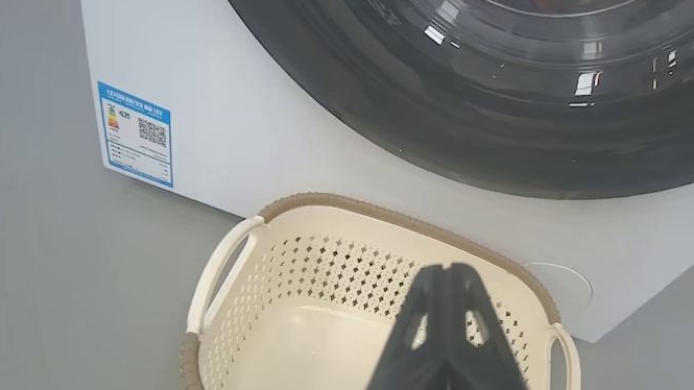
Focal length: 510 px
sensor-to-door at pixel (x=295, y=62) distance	0.366 m
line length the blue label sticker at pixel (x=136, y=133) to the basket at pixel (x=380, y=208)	0.239 m
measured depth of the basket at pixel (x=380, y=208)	0.461 m
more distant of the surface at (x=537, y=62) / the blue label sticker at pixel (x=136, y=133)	the blue label sticker at pixel (x=136, y=133)
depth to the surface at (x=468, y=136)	0.357 m
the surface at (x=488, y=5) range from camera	0.344 m
